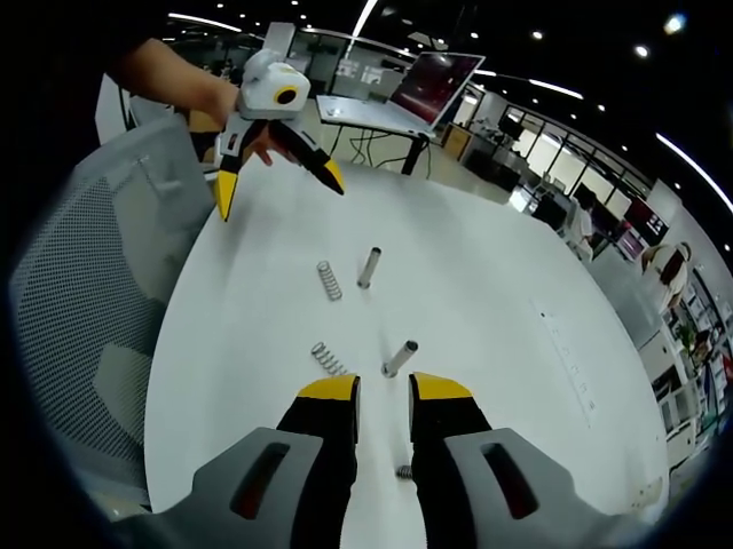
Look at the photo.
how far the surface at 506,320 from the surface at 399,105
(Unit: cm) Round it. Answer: They're about 64 cm apart.
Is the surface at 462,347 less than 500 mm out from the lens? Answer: Yes.
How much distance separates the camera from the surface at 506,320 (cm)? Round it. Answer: 34 cm, roughly.
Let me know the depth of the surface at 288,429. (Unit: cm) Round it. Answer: Maybe 6 cm.
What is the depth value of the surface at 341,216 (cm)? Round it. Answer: Around 40 cm.
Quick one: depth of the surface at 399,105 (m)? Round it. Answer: That's 0.60 m.
